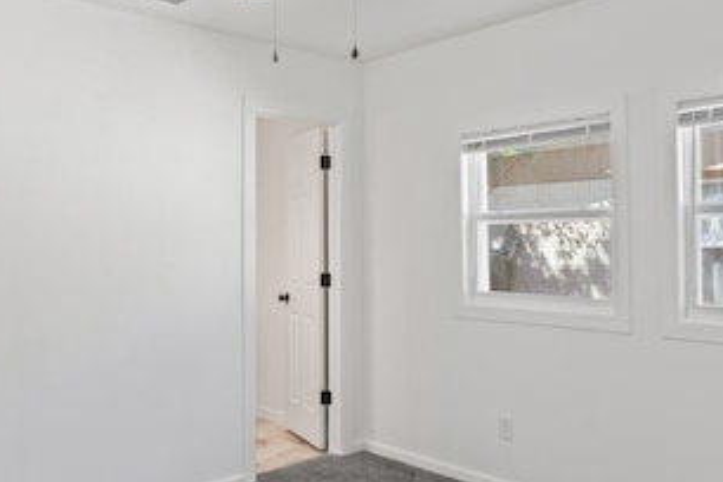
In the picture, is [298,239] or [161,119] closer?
[161,119]

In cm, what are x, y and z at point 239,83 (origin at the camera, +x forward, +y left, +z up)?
(401, 67, 87)

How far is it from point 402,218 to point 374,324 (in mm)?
720

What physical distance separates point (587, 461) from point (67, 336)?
8.22 ft

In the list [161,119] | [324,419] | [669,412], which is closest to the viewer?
[669,412]

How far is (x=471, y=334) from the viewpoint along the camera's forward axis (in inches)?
157

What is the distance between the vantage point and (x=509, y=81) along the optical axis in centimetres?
377

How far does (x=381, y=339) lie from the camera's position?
14.9 ft

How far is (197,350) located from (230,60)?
62.0 inches

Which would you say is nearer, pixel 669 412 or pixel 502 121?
pixel 669 412

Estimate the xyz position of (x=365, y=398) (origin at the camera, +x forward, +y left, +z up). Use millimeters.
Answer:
(4623, -29, -995)

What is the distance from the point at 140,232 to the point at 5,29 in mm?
1085

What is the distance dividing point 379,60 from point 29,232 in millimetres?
2295

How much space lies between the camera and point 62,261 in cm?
339

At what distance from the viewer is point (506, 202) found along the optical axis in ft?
12.9

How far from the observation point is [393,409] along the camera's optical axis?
176 inches

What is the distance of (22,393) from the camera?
129 inches

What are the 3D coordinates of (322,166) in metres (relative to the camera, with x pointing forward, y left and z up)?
(4.61, 0.24, 0.48)

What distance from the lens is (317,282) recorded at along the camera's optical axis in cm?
462

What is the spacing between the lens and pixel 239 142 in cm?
400

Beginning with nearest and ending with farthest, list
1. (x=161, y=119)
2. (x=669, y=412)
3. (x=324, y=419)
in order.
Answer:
(x=669, y=412)
(x=161, y=119)
(x=324, y=419)

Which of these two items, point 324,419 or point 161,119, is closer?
point 161,119

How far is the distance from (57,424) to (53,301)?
562 millimetres
